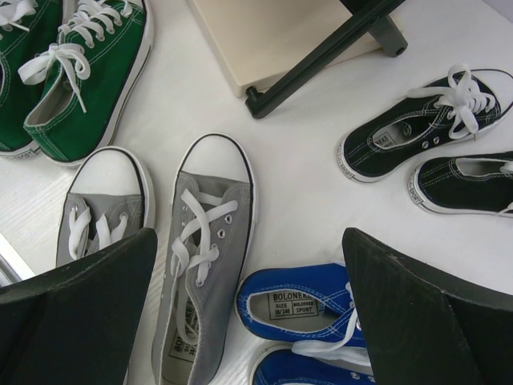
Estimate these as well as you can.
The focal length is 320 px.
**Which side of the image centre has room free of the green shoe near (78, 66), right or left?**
right

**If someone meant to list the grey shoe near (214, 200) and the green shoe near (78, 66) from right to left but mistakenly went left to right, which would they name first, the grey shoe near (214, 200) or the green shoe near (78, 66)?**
the green shoe

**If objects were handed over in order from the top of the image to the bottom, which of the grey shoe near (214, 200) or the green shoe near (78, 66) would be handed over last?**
the grey shoe

